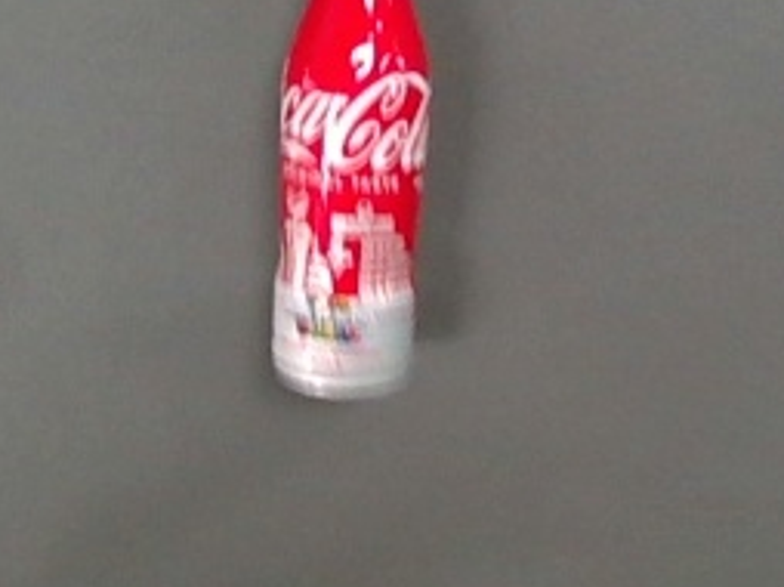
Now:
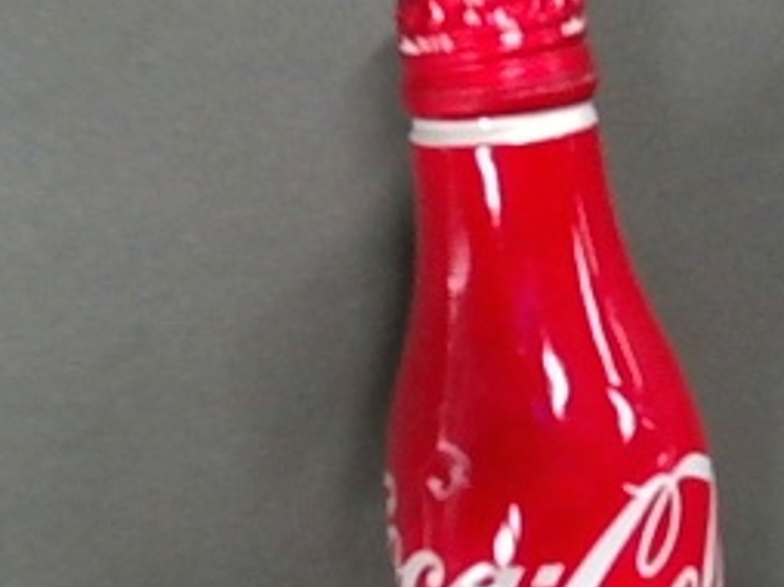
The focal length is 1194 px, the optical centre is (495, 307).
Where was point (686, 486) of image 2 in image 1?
[410, 86]
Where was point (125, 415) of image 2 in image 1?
[171, 23]
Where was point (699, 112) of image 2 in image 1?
out of view
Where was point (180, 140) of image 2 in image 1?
out of view
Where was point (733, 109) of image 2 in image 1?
out of view
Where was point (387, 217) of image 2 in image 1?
out of view
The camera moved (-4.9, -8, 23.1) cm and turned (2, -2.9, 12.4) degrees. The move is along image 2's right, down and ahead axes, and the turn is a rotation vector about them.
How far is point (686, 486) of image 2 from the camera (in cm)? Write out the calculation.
Match in image 1: (410, 86)
Lens distortion: small
Corrected for the turn = (410, 86) rotated by (-2, 2.9, -12.4) degrees = (430, 146)
Parallax in y = 146 - 486 = -340 px
Pixels from centre = 146 - 307 = -161 px
Depth = (focal length · move down - pixels from centre · move ahead) / parallax = (1194 · (-8) - (-161) · 23.1) / (-340) = (-9552 - (-3719.1)) / (-340) = -5832.9 / (-340) = 17.2 cm
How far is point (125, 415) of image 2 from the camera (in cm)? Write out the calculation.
Match in image 1: (171, 23)
Lens distortion: small
Corrected for the turn = (171, 23) rotated by (-2, 2.9, -12.4) degrees = (189, 138)
Parallax in y = 138 - 415 = -277 px
Pixels from centre = 138 - 307 = -169 px
Depth = (focal length · move down - pixels from centre · move ahead) / parallax = (1194 · (-8) - (-169) · 23.1) / (-277) = (-9552 - (-3903.9)) / (-277) = -5648.1 / (-277) = 20.4 cm
